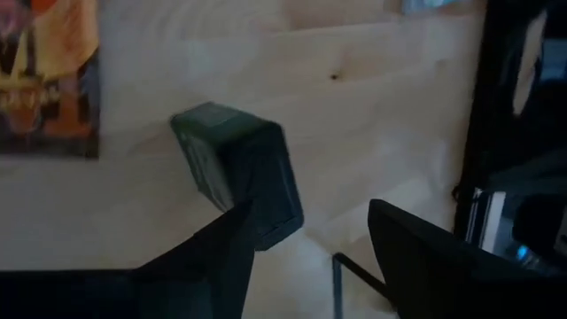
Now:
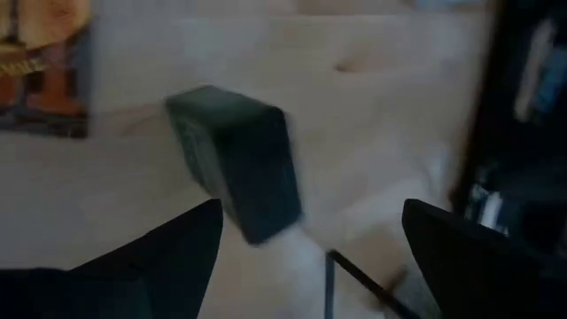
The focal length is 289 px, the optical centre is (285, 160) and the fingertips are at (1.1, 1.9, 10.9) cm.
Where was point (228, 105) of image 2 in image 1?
[227, 122]
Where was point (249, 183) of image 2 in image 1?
[252, 194]
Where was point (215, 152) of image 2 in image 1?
[219, 166]
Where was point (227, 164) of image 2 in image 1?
[230, 176]
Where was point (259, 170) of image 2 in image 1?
[260, 181]
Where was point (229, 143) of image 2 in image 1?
[231, 156]
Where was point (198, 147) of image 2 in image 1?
[202, 161]
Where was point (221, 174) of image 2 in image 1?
[226, 185]
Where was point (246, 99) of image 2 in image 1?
[244, 115]
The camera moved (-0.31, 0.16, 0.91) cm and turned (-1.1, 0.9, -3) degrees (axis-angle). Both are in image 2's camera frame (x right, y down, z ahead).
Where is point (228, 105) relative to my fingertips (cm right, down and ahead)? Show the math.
Same point in image 1: (227, 122)
Lens distortion: small
Without the rotation = (227, 122) rotated by (1.1, -0.9, 3) degrees = (224, 113)
Parallax in y = 113 − 105 = 8 px, too small to triangulate
Depth by eye ≈ 13.0 cm
Right of the camera = (x − centre x) × depth ÷ focal length = (228 − 285) × 13.0 ÷ 289 = -2.6 cm
Down from the camera = (y − centre y) × depth ÷ focal length = (105 − 160) × 13.0 ÷ 289 = -2.5 cm
From the fingertips = (right, down, depth) − fingertips = (-2.6, -2.5, 13.0) − (1.1, 1.9, 10.9) = (-3.7, -4.4, 2.1) cm
Between the fingers? no
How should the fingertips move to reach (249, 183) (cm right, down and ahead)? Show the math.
Same point in image 1: (252, 194)
Lens distortion: small
Without the rotation = (252, 194) rotated by (1.1, -0.9, 3) degrees = (246, 187)
Parallax in y = 187 − 183 = 4 px, too small to triangulate
Depth by eye ≈ 11.9 cm
Right of the camera = (x − centre x) × depth ÷ focal length = (249 − 285) × 11.9 ÷ 289 = -1.5 cm
Down from the camera = (y − centre y) × depth ÷ focal length = (183 − 160) × 11.9 ÷ 289 = 0.9 cm
From the fingertips = (right, down, depth) − fingertips = (-1.5, 0.9, 11.9) − (1.1, 1.9, 10.9) = (-2.6, -1.0, 1.0) cm
Between the fingers? maybe
